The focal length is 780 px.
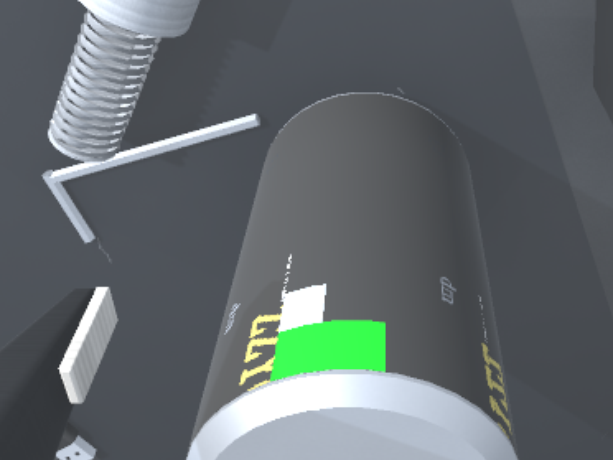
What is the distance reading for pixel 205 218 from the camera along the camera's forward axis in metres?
0.265

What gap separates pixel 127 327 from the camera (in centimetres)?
29.7

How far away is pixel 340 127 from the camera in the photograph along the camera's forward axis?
212 mm

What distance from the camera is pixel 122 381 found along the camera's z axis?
0.314 meters

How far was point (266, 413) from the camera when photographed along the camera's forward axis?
139mm

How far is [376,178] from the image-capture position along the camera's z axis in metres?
0.189

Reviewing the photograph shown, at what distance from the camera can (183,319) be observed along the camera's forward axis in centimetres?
29.2

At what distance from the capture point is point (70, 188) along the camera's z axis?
263mm
